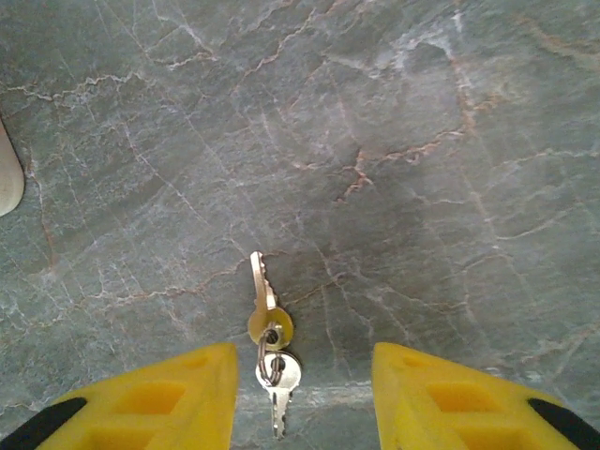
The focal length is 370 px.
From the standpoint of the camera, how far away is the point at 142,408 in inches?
2.86

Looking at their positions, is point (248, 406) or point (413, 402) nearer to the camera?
point (413, 402)

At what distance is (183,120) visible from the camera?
4.38 inches

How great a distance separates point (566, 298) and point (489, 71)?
0.064m

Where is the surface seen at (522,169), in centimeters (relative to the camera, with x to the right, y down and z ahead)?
(5.8, -1.4, 9.6)

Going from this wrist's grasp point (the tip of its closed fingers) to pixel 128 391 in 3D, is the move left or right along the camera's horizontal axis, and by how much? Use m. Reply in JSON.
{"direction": "left", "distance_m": 0.033}

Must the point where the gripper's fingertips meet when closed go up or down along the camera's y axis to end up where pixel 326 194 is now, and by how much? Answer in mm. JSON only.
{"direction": "up", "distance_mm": 43}

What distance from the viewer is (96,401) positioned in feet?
0.209

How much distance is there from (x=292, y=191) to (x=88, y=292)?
0.079m

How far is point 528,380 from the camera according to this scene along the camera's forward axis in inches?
4.02

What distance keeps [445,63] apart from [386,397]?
0.085m

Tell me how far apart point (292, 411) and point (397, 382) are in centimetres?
5.8

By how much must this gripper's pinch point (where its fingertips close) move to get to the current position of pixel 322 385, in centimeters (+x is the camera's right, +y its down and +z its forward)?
(0.5, 1.6, 2.0)

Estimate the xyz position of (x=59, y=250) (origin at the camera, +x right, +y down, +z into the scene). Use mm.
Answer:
(-84, 10, 124)

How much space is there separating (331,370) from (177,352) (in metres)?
0.051

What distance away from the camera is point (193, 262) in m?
0.116

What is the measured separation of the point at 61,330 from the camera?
128 millimetres

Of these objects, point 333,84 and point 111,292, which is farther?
point 111,292

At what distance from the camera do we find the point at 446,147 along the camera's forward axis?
0.325ft

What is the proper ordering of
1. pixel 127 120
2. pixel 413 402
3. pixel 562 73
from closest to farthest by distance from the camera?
pixel 413 402, pixel 562 73, pixel 127 120

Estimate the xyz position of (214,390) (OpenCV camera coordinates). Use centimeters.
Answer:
(-1.8, 3.4, 7.3)

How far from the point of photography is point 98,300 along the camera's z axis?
0.406 feet

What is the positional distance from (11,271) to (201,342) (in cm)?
7.4

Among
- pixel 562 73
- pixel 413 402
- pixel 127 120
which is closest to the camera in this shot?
pixel 413 402

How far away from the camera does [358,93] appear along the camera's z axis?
0.101 metres

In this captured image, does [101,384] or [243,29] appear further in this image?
[243,29]

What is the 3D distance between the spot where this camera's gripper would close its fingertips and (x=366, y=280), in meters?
0.029
